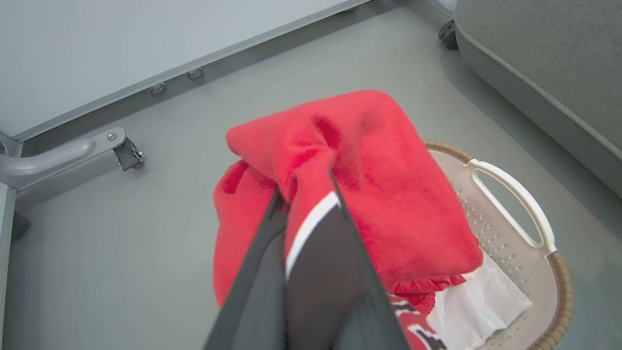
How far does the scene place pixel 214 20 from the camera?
20.54 inches

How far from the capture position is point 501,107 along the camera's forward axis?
0.536 metres

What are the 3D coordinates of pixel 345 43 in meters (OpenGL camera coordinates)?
(0.082, 0.313, -0.663)

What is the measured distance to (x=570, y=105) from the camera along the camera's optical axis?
377 mm

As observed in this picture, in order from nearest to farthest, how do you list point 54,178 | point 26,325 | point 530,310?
point 530,310 < point 26,325 < point 54,178

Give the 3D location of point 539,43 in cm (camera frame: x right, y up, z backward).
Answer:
(30.4, 17.5, -37.2)

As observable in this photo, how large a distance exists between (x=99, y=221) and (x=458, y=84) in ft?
2.414

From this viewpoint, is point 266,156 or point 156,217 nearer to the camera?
point 266,156

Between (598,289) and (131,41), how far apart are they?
2.681 feet

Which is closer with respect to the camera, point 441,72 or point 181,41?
point 181,41

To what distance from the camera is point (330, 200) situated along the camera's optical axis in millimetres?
74

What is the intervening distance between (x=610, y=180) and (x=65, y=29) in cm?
85.7

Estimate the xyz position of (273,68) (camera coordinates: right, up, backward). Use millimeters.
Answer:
(-86, 247, -644)

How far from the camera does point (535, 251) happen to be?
286mm

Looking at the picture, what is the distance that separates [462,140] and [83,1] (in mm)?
665

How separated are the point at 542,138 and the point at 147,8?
28.23 inches

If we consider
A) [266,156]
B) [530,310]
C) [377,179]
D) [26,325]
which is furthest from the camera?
[26,325]

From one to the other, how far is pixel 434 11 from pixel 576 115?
45.5 centimetres

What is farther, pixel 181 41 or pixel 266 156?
pixel 181 41

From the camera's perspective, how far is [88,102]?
53.1cm

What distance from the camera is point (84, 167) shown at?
556mm

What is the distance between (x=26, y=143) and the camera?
60.8cm

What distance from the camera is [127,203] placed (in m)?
0.509
